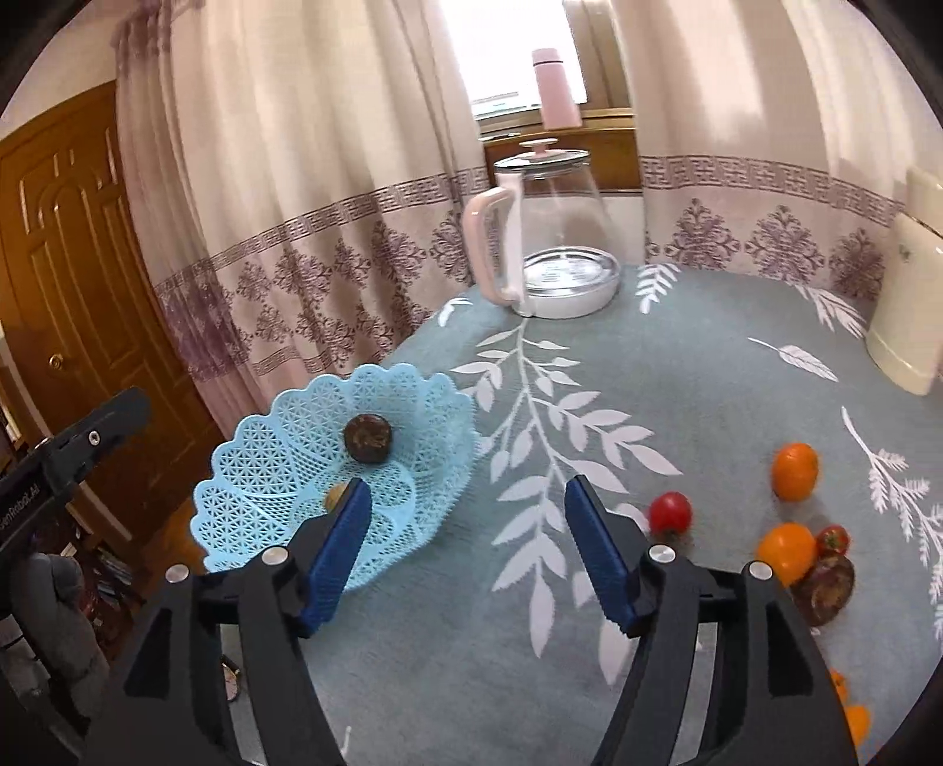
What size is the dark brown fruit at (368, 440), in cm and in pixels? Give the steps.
Real size ≈ 4.0 cm
Opposite edges: (368, 413), (368, 463)
Size in the image = 463 − 413 = 50 px
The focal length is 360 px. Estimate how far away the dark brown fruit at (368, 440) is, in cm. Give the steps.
Depth = focal length × real size / size in the image = 360 × 4.0 / 50 = 28.8 cm
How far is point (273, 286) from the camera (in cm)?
88.5
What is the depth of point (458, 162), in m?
0.546
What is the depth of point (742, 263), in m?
0.435
